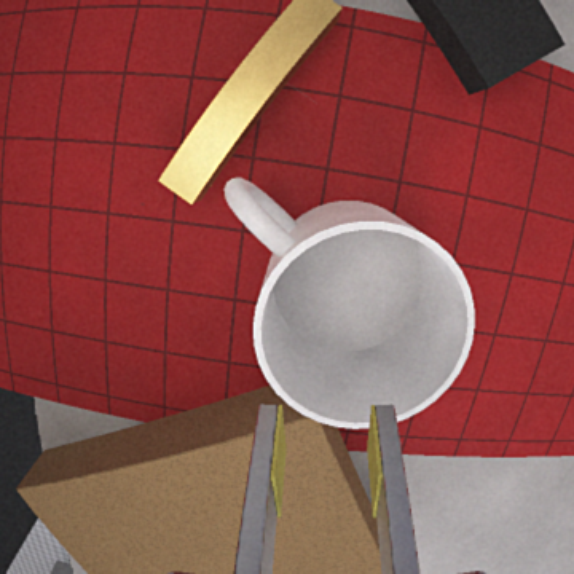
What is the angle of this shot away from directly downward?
17 deg

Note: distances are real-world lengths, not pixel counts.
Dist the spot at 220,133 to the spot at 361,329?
0.131 m

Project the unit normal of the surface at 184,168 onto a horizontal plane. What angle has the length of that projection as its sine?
0 deg

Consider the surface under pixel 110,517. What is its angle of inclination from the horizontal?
0 deg

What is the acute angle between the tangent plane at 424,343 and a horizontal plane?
90 deg

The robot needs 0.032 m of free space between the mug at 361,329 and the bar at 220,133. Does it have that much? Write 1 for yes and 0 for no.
0

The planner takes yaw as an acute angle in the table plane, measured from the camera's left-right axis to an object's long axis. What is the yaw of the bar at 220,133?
54 deg

